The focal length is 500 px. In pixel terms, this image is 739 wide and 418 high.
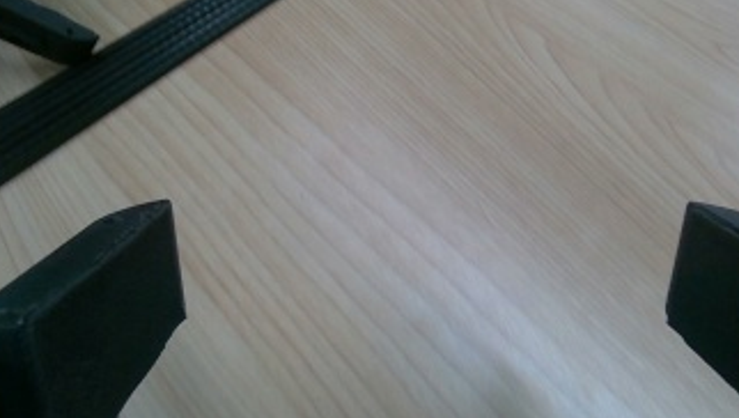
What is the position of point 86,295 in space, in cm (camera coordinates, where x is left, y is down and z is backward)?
(3.4, 1.0, -6.2)

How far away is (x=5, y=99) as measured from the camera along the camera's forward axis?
0.732 feet

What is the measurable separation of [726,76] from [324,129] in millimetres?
170

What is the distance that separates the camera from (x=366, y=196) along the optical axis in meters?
0.191

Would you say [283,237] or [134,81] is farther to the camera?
[134,81]

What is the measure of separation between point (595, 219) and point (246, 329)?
0.426 ft

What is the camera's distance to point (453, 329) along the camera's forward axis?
0.548 ft

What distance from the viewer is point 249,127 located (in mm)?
208

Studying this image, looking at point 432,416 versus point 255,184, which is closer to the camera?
point 432,416

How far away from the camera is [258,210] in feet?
0.628

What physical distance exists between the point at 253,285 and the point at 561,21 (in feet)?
0.581

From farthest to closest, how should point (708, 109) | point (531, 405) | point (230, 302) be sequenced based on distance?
point (708, 109), point (230, 302), point (531, 405)

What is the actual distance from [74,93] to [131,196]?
2.46 inches

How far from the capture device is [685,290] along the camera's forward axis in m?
0.080

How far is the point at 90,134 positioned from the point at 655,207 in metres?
0.228

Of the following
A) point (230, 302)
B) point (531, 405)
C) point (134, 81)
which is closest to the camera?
point (531, 405)

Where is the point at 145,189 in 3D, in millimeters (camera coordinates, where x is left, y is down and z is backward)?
(88, -8, -198)

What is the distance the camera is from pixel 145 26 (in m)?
0.234

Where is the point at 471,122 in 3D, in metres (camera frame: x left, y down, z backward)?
(-0.042, -0.035, -0.202)

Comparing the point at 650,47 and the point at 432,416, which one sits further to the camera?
the point at 650,47

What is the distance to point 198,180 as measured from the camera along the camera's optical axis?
0.199 meters

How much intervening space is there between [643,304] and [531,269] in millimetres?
38

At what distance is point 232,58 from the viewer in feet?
0.739
